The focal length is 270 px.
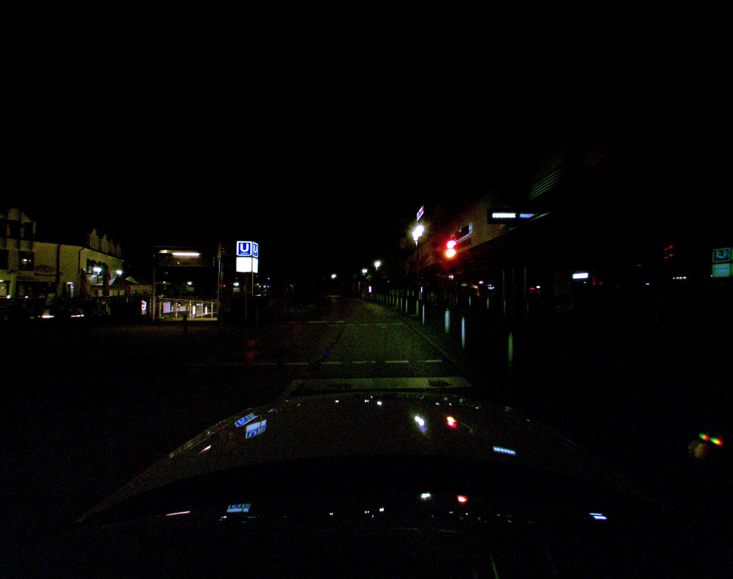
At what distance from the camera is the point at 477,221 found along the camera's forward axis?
452 inches

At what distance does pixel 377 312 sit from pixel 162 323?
1120 centimetres

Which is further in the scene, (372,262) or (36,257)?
(372,262)

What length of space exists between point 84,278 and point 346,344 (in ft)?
124

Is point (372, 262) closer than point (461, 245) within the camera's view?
No

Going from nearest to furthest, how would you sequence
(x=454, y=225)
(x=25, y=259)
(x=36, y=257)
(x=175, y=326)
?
(x=175, y=326)
(x=454, y=225)
(x=36, y=257)
(x=25, y=259)

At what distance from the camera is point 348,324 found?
38.6 feet

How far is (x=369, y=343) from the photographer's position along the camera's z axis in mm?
7747

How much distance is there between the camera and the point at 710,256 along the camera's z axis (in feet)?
17.6

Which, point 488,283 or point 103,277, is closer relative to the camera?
point 488,283

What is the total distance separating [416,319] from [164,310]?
12.4 meters

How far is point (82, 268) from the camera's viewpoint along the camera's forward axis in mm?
34446

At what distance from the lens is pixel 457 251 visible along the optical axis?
45.3 feet

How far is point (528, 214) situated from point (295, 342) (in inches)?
294

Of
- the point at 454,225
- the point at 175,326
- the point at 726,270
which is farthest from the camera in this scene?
the point at 454,225

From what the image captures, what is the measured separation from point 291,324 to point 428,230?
14621mm

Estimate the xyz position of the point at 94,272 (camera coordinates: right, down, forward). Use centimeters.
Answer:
(-3806, -211, 3767)

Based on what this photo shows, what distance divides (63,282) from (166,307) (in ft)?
103

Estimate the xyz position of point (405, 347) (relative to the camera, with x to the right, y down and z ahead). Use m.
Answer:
(0.86, 1.52, 7.02)

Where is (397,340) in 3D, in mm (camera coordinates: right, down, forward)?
(749, 1529, 8016)

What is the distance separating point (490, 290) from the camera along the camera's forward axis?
45.3 feet

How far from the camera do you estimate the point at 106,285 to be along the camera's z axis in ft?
110

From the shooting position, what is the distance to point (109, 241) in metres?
45.8
